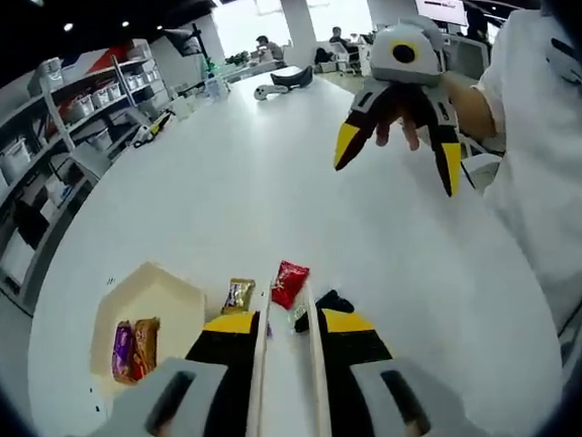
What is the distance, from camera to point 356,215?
0.24 metres

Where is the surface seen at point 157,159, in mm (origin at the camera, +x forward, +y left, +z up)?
(568, 429, 189)

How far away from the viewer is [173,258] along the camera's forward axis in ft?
0.85

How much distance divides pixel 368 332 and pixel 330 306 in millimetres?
90

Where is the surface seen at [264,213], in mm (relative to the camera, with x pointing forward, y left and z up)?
(277, 35, 6)

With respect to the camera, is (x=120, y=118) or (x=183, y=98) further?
(x=120, y=118)

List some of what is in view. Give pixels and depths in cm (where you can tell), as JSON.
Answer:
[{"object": "purple bar", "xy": [122, 340]}, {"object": "brown bar", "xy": [146, 338], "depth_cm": 16.1}, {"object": "white round table", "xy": [262, 197], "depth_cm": 30.1}]

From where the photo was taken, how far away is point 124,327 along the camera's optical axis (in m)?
0.17

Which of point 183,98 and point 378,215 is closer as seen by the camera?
point 378,215

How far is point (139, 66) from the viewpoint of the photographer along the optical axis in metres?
2.51

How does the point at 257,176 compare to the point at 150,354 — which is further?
the point at 257,176

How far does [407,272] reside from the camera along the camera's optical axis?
179 millimetres

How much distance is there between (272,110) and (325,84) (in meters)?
0.30

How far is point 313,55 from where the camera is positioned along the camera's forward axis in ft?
13.79

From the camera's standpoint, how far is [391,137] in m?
0.34

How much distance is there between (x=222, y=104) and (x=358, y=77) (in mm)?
3975

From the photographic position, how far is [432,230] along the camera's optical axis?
0.661ft

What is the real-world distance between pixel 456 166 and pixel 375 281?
0.14 metres
